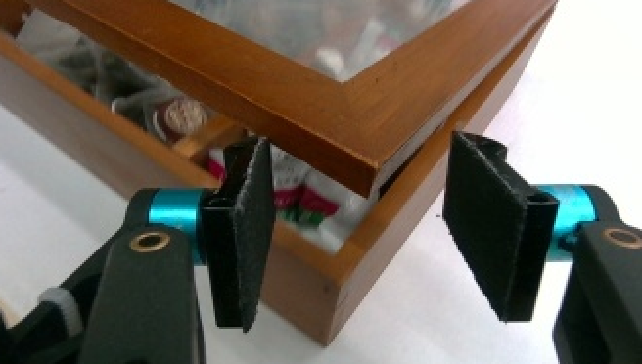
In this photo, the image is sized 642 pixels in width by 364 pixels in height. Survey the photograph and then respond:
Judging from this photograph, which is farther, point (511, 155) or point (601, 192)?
point (511, 155)

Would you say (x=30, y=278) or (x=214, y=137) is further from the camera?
(x=30, y=278)

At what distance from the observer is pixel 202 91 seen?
120mm

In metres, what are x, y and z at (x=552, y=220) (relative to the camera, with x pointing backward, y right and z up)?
(-0.075, 0.041, -0.007)

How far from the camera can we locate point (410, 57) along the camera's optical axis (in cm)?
13.9

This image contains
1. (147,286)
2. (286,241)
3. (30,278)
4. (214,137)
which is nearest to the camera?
(147,286)

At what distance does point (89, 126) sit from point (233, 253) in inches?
3.96

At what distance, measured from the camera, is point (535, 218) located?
0.075 metres

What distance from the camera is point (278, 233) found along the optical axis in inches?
4.60

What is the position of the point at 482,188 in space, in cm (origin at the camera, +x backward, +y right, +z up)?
(-9.0, 3.4, -0.1)

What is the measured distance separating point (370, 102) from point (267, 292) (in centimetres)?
7.4

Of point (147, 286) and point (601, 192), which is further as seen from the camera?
point (601, 192)

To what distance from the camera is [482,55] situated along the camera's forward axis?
14.8 centimetres

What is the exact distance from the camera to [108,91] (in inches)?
6.50

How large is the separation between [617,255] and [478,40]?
11.4 cm

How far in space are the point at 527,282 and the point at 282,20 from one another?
148 mm

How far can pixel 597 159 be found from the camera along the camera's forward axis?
0.218 meters

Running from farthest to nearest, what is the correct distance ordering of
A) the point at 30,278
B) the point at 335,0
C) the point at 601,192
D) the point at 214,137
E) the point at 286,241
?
the point at 335,0 → the point at 30,278 → the point at 214,137 → the point at 286,241 → the point at 601,192

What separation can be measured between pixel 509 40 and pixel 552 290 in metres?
0.100

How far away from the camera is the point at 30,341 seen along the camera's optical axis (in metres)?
0.062

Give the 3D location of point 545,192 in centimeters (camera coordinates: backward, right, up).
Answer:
(-7.7, 4.1, -0.2)

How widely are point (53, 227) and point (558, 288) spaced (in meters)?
0.205

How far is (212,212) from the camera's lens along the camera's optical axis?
0.250 ft
